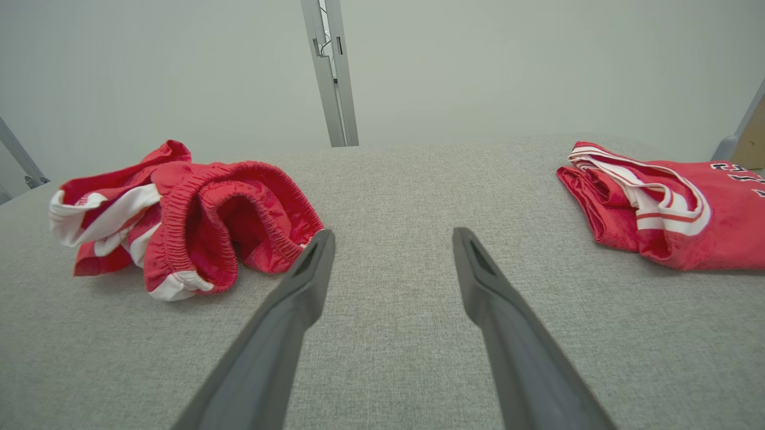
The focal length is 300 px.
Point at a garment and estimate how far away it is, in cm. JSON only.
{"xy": [184, 215], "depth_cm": 19.1}
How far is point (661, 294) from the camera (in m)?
0.198
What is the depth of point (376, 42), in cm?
64.3
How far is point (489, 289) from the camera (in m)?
0.080
